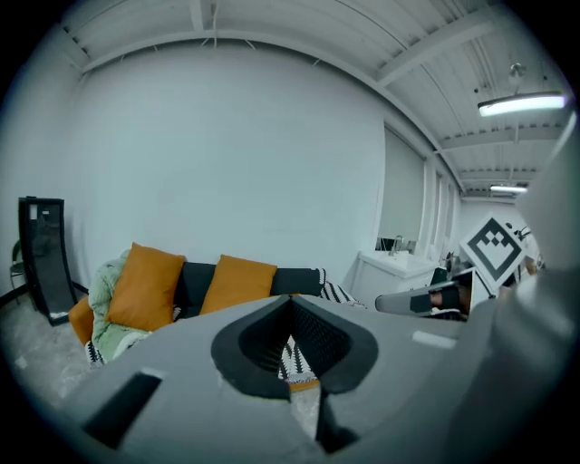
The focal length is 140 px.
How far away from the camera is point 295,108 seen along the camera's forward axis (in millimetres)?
928

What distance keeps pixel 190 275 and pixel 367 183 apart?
5.635ft

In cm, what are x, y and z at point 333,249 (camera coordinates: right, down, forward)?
(39.3, 17.2, 119.7)

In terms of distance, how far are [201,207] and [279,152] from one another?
692mm

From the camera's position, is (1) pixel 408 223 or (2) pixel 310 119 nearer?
(2) pixel 310 119

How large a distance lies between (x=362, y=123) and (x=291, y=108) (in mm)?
801

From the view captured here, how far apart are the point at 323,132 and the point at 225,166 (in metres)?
0.859

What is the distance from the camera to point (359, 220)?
1.245 metres

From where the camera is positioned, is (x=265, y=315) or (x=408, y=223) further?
(x=408, y=223)

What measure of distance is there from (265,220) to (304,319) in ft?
3.064

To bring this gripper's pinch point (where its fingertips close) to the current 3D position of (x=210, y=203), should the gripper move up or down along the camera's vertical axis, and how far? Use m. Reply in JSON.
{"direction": "up", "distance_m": 0.243}

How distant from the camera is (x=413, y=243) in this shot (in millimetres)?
1971

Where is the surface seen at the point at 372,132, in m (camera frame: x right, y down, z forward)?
(0.910, -1.083, 1.185)

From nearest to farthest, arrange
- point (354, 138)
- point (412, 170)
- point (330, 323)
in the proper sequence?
1. point (330, 323)
2. point (354, 138)
3. point (412, 170)

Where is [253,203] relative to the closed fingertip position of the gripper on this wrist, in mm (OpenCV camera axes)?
(-274, -248, 840)

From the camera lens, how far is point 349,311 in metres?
0.077

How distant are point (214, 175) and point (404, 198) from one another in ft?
7.719

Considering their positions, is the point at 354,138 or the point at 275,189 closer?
the point at 275,189

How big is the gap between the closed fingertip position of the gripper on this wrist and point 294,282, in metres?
0.983

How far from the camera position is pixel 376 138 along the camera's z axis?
3.957 feet

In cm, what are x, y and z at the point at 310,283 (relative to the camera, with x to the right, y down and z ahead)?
(16.2, 42.9, 106.5)

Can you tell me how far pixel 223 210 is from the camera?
89.6cm

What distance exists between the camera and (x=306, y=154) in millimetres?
1012

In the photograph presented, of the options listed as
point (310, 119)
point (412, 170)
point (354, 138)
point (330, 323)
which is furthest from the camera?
point (412, 170)

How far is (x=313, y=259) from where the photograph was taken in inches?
45.12

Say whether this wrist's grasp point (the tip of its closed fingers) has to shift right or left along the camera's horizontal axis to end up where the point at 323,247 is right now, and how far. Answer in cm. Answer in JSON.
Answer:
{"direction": "right", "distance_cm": 28.3}

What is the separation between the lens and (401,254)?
1.486m
